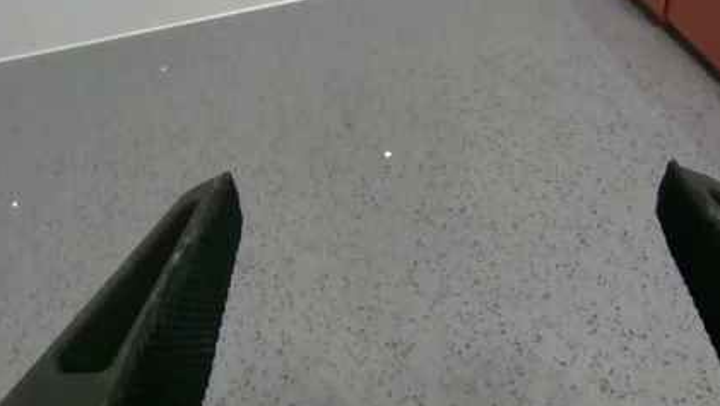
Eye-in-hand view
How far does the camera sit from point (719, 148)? Somewhere near 0.352 m.
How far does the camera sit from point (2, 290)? Somewhere near 0.406 m.
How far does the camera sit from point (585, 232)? Somewhere near 0.327 m.
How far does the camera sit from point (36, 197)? Somewhere near 0.481 m.
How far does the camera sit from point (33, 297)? Somewhere near 0.394 m.
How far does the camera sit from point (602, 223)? Somewhere near 0.329 m.
